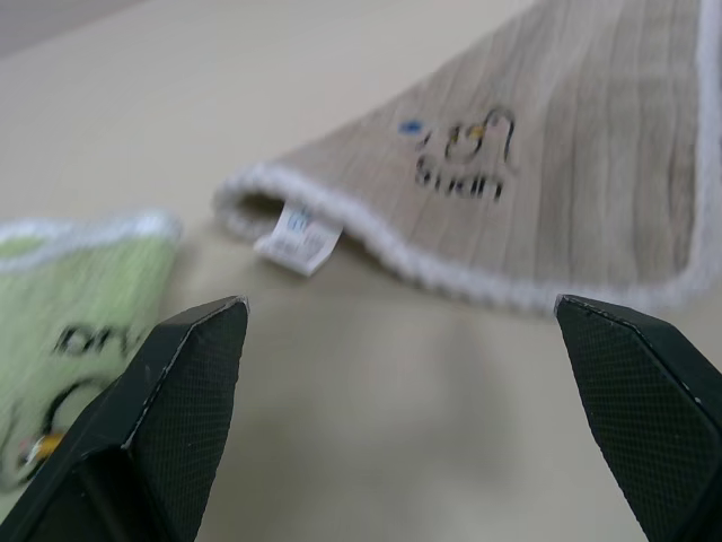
1. Compare the depth of the spot at pixel (341, 268) and the spot at pixel (492, 443); which is closer to the camera?
the spot at pixel (492, 443)
2. Which sits further from the lens, the spot at pixel (564, 162) or the spot at pixel (487, 498)?
the spot at pixel (564, 162)
3. The spot at pixel (477, 78) is how far from the spot at pixel (622, 57)?
69mm
4. I want to know how far the spot at pixel (477, 78) is from the camera.
230mm
